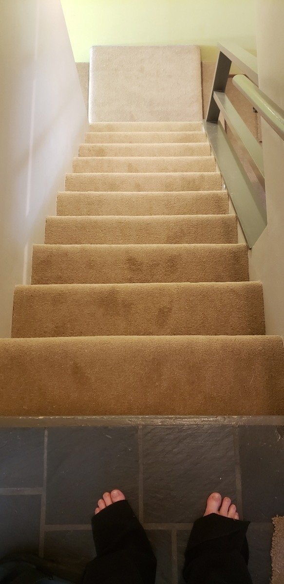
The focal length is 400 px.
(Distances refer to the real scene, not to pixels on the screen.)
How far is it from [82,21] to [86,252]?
3768 mm

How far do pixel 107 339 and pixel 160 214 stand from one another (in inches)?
43.0

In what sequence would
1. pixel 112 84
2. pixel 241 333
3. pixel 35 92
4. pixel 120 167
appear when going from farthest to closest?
pixel 112 84 > pixel 120 167 > pixel 35 92 > pixel 241 333

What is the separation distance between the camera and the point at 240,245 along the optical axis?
5.43 feet

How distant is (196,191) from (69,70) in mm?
1186

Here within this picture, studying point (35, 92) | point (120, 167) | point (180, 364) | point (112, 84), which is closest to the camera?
point (180, 364)

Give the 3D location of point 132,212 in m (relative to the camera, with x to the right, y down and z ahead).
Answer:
(-0.05, -0.42, 2.10)

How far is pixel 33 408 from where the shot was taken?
3.68 feet

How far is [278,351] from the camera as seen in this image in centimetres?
118

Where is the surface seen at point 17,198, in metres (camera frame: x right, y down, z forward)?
(-0.50, -0.38, 1.61)

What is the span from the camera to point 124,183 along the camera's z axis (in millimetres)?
2346

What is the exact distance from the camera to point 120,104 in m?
4.04

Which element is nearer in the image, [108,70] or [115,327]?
[115,327]

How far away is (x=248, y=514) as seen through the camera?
98cm

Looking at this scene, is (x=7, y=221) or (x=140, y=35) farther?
(x=140, y=35)

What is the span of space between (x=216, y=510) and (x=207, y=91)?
413cm

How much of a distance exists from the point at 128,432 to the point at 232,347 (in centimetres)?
39

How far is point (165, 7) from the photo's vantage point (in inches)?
166

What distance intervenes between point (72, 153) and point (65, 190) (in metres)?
0.42

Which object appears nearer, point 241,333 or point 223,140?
point 241,333

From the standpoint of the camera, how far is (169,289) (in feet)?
4.70

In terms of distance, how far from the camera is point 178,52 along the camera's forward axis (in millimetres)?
4105

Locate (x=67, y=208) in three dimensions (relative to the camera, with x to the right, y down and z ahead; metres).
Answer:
(-0.40, -0.45, 2.17)
